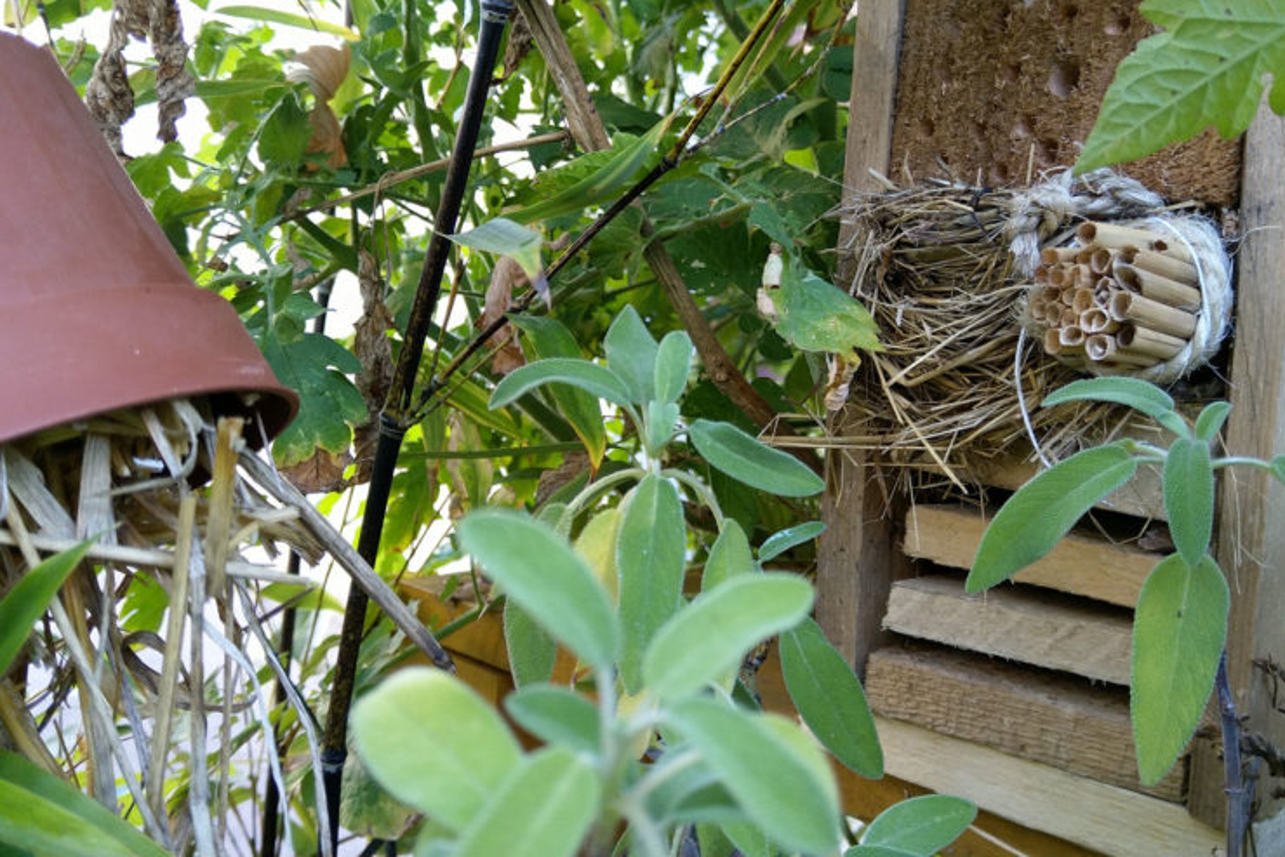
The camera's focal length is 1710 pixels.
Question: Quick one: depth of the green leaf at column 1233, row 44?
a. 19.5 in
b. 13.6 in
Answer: a.

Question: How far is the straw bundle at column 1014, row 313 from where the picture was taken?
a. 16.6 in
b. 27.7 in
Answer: b.

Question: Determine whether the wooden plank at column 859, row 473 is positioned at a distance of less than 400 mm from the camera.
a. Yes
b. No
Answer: b.

